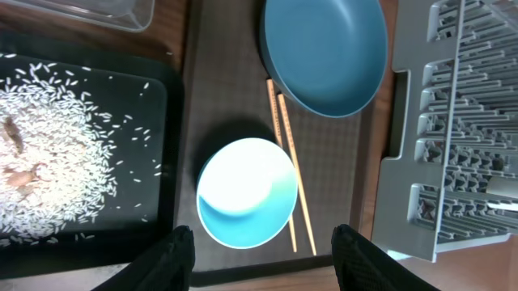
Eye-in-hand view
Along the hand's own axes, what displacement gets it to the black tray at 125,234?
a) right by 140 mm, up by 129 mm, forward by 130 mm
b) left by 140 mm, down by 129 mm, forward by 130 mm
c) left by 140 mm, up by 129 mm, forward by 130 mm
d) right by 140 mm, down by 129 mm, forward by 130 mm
b
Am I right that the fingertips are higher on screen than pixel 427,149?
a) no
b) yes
a
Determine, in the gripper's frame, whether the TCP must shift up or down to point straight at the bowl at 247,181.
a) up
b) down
b
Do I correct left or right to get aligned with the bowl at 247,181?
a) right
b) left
b
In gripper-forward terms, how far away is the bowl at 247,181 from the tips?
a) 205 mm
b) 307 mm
a
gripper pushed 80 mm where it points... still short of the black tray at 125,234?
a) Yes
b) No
a
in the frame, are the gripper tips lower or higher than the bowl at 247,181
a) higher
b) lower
b
